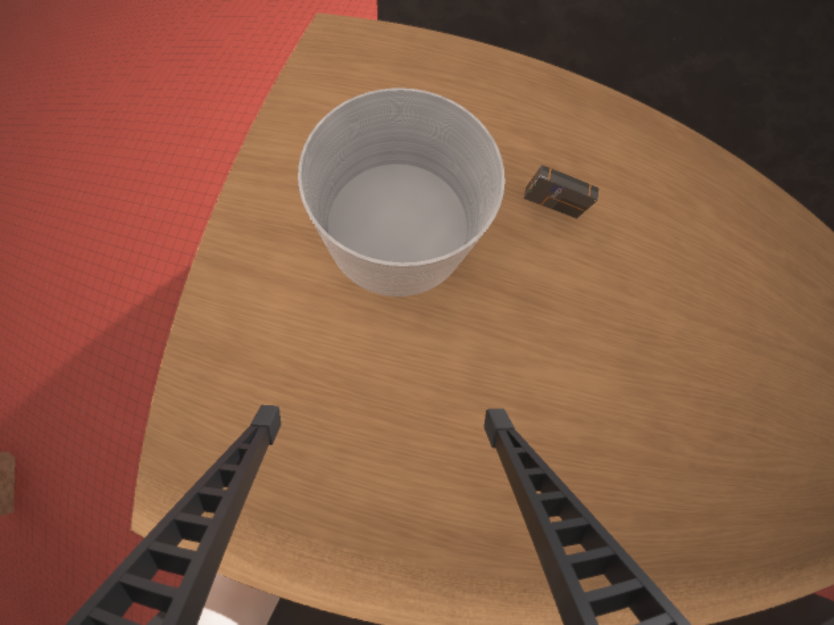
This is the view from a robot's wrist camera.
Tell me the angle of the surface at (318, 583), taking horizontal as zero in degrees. 0°
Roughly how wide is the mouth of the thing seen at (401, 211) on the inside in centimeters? 12 centimetres
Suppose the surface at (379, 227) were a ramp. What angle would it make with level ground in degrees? 0°
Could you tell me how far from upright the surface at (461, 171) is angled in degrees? 2°
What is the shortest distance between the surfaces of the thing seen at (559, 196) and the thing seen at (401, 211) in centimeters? 5 centimetres
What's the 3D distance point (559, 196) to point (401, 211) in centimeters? 13 centimetres
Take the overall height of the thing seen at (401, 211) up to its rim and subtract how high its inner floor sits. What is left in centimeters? 9 centimetres
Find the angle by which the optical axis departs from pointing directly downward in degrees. 10°
